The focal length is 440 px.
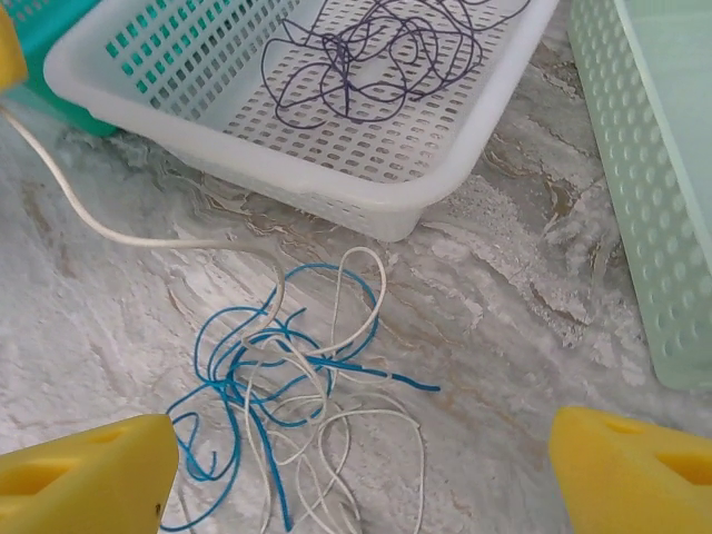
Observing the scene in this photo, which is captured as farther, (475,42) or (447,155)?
(475,42)

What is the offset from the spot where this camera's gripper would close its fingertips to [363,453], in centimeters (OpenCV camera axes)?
(0.2, 6.5, 14.1)

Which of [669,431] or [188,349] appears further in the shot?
[188,349]

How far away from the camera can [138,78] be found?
29.9 cm

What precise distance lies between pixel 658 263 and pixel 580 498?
189 mm

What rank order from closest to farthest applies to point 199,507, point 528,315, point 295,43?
point 199,507 < point 528,315 < point 295,43

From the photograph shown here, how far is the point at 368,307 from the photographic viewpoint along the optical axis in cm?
27.3

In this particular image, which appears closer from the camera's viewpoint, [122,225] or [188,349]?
[188,349]

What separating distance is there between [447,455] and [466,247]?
0.421 feet

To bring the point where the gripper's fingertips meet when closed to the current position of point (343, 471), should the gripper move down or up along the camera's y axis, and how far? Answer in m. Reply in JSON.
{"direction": "down", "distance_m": 0.074}

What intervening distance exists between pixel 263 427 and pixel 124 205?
0.215 metres

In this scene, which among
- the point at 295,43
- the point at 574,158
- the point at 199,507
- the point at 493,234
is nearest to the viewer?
the point at 199,507

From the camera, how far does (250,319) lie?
278mm

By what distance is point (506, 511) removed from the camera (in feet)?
0.703

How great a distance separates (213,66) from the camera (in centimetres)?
34.7

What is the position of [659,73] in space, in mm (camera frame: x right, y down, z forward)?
(231, -149, 330)

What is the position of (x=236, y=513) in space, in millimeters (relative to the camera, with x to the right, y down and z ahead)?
(-64, 130, 227)

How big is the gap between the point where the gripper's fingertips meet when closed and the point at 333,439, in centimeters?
15.8

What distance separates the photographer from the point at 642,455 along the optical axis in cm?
6.9

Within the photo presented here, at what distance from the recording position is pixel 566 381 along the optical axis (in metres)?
0.239

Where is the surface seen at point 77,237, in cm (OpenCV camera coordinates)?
(-21.3, -2.3, 32.7)

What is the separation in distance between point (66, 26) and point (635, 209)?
369 mm

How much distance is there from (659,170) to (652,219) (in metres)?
0.026

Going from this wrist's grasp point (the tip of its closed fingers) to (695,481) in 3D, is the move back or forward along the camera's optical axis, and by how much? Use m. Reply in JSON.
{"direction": "back", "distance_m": 0.022}

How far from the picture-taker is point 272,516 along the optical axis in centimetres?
22.5

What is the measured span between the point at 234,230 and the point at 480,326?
181 mm

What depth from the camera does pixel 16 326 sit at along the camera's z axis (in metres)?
0.296
